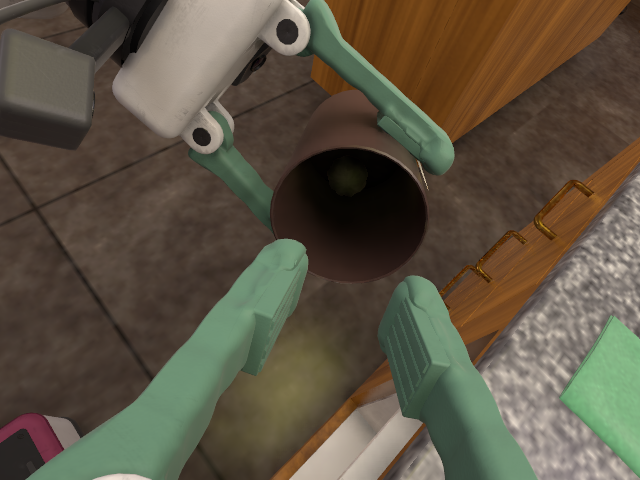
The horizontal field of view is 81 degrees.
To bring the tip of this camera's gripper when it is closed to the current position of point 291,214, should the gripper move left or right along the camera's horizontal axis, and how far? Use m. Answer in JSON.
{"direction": "left", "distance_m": 0.024}

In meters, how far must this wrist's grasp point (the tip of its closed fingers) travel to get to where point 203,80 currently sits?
0.107

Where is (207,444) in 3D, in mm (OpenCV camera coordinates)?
(-299, 544, 990)

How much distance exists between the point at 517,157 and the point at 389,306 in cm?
190.6

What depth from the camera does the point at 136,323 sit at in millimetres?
1105

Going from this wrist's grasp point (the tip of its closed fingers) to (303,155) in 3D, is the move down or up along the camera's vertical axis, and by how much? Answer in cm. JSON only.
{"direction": "up", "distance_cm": 5.5}

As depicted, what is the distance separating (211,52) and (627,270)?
1.312ft

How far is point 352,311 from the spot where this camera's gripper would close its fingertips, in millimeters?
1133

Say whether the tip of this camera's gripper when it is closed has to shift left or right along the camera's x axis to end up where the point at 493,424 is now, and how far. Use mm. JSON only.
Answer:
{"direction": "right", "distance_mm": 31}

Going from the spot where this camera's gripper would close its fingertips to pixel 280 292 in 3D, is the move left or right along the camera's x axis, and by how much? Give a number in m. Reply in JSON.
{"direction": "left", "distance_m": 0.020}

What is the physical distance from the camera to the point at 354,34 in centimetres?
127.5

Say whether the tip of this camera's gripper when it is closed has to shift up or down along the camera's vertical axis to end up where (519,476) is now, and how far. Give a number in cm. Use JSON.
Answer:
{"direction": "down", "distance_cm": 2.7}

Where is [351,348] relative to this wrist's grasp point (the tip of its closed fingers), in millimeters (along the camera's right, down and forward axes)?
(91, 325, 1046)

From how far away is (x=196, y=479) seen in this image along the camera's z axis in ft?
3.114

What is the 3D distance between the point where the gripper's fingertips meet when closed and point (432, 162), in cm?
8.0

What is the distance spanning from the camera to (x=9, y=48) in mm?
98

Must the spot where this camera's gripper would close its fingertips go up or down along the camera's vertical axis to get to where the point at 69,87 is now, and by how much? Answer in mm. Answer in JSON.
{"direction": "up", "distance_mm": 63}

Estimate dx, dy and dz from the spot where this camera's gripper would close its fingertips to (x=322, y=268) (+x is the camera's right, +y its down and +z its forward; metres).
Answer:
(-0.007, -0.005, 0.059)

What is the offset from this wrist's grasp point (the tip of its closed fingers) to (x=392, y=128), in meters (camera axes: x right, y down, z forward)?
(0.025, -0.071, 0.037)

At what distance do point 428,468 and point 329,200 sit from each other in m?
0.186
